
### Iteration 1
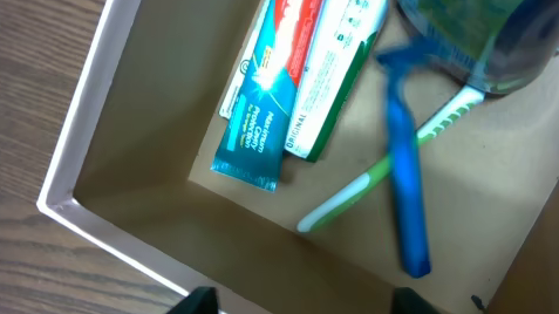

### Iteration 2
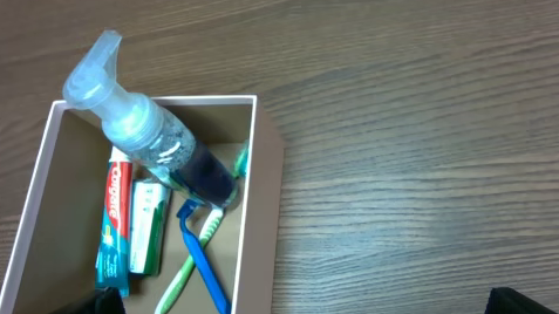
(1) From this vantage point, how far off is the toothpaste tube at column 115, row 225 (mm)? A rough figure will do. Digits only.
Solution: 355
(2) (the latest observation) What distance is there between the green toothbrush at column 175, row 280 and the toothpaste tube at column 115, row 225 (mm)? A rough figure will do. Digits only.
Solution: 75
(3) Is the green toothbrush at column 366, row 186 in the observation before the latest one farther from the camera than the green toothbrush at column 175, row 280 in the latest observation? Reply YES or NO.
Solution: NO
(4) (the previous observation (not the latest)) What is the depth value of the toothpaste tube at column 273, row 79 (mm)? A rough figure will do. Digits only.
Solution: 175
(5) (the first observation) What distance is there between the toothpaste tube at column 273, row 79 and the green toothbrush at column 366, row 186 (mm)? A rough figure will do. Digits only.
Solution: 73
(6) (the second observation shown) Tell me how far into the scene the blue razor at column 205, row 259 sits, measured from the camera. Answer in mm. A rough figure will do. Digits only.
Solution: 351
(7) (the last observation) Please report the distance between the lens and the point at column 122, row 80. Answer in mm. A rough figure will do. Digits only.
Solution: 465
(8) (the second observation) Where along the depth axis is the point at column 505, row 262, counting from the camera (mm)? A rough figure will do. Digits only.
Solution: 309
